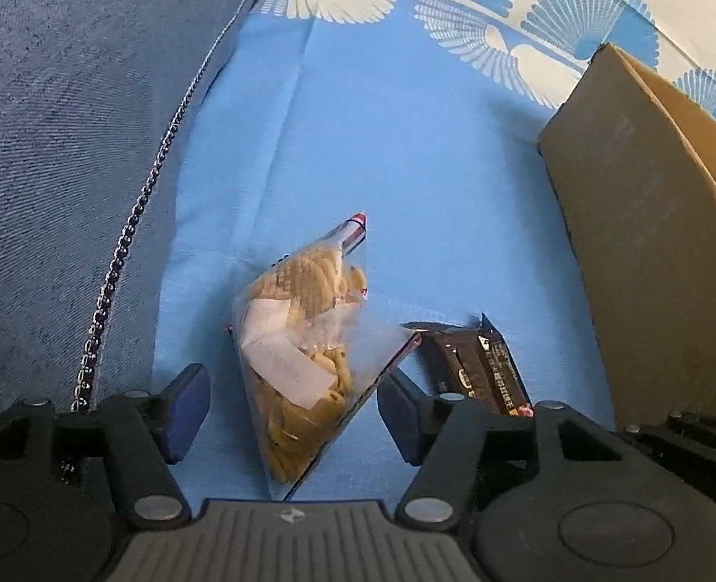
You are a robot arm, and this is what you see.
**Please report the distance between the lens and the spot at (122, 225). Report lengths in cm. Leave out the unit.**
15.9

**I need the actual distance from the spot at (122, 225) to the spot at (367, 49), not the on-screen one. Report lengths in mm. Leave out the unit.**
351

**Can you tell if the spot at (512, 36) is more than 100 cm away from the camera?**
Nope.

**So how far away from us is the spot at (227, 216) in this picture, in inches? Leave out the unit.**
9.4

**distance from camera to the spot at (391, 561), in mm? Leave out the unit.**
52

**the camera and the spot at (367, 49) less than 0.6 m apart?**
Yep.

